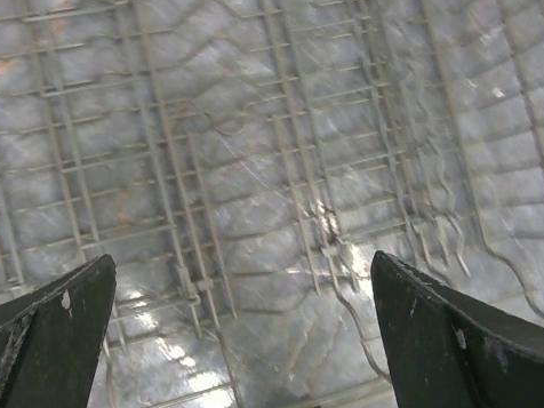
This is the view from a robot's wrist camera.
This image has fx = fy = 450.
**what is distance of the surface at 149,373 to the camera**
33.9 centimeters

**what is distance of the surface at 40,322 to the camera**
9.3 centimeters

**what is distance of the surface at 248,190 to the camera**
36.4 centimeters

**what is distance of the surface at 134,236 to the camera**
34.1 centimeters

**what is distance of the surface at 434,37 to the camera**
40.9 centimeters

